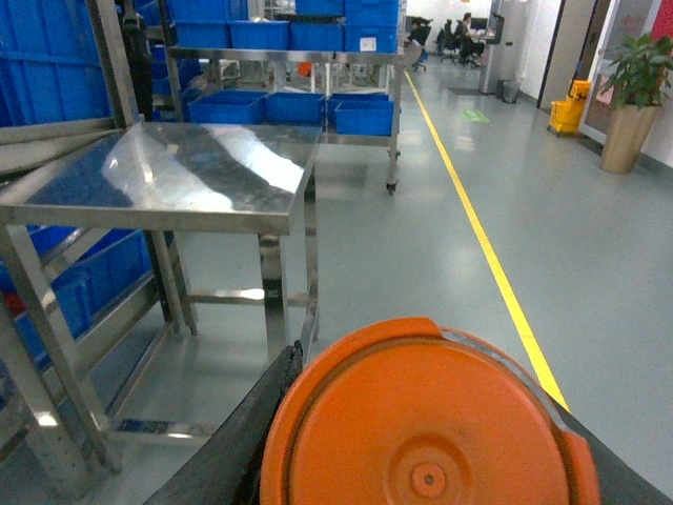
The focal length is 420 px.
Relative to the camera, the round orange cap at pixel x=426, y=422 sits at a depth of 6.4 cm.
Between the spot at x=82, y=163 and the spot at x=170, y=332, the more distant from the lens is the spot at x=170, y=332.
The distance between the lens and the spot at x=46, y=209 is 70.9 cm.
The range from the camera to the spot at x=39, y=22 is 95.3 cm.
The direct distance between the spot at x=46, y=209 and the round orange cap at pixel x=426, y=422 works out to 83.3 cm.
